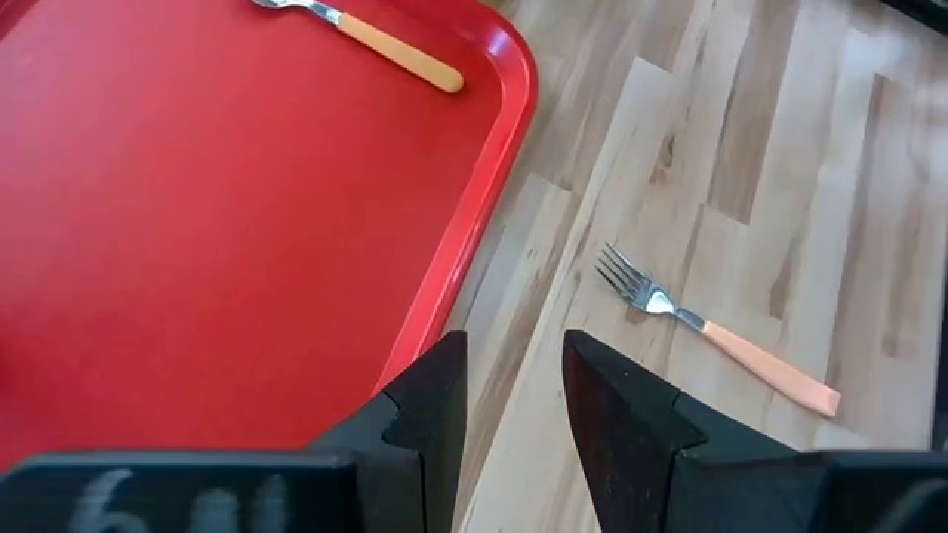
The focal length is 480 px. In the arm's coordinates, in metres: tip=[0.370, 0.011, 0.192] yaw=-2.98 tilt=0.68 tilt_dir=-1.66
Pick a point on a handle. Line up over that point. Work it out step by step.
Handle: at (788, 379)
Where the gripper would land: (434, 397)
Gap right in the image: about 0.260 m
Gap up in the image: about 0.012 m
Image right, in the arm's axes = (cos(yaw), sin(yaw)) = (cos(-2.98), sin(-2.98)) = (-0.987, -0.161)
Image up, in the arm's axes = (-sin(yaw), cos(yaw)) = (0.161, -0.987)
Move = gap right * image right + gap up * image up = 0.260 * (-0.987, -0.161) + 0.012 * (0.161, -0.987) = (-0.255, -0.054) m
New position = tip + move = (0.370, 0.011) + (-0.255, -0.054) = (0.115, -0.043) m
Distance to move = sqrt((-0.255)^2 + (-0.054)^2) = 0.261 m
Lined up already (within 0.02 m)? 0.261 >= 0.02, so no
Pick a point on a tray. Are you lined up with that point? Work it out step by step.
Tray: at (252, 182)
Where the gripper would land: (434, 397)
Gap right in the image: about -0.120 m
Gap up in the image: about 0.132 m
Image right, in the arm's axes = (cos(yaw), sin(yaw)) = (cos(-2.98), sin(-2.98)) = (-0.987, -0.161)
Image up, in the arm's axes = (-sin(yaw), cos(yaw)) = (0.161, -0.987)
Move = gap right * image right + gap up * image up = -0.120 * (-0.987, -0.161) + 0.132 * (0.161, -0.987) = (0.140, -0.111) m
New position = tip + move = (0.370, 0.011) + (0.140, -0.111) = (0.510, -0.100) m
Distance to move = sqrt(0.140^2 + (-0.111)^2) = 0.179 m
Lined up (within 0.02 m)? 0.179 >= 0.02, so no
